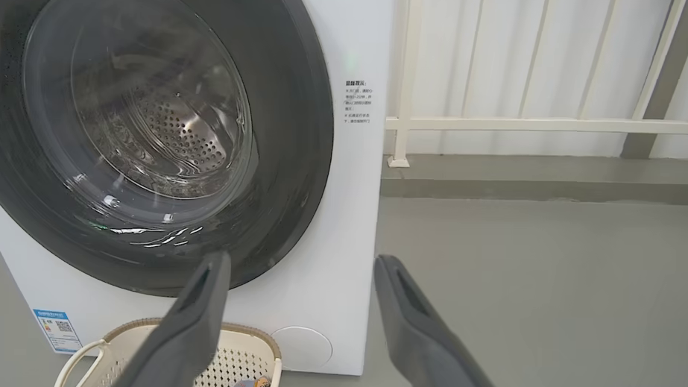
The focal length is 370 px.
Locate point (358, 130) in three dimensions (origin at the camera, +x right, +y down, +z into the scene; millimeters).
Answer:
(14, -68, 414)

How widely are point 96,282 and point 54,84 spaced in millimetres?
287

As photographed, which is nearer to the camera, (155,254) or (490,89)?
(155,254)

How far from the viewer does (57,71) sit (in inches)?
15.78

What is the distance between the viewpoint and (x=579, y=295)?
827mm

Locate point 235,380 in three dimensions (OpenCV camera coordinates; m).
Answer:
(-0.169, 0.293, 0.554)

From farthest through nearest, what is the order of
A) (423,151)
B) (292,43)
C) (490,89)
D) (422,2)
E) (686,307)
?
1. (423,151)
2. (490,89)
3. (422,2)
4. (686,307)
5. (292,43)

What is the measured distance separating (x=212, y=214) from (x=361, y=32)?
27.7 cm

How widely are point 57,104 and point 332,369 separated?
544mm

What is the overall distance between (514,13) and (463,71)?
202 millimetres

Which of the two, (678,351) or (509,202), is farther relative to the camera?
(509,202)

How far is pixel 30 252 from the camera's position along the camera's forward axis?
480mm

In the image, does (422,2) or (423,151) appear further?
(423,151)

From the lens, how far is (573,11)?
1.147m

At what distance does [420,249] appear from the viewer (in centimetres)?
96.5

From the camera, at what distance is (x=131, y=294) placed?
20.25 inches

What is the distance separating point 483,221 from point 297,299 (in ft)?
2.439

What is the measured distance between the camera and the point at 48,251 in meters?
0.480

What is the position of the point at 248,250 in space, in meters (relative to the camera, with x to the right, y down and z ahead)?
(-0.115, 0.070, 0.436)

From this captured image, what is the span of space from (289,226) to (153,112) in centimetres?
23.8

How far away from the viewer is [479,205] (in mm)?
1195

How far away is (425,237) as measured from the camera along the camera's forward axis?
40.19 inches

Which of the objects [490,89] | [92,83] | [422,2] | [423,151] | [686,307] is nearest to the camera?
[92,83]
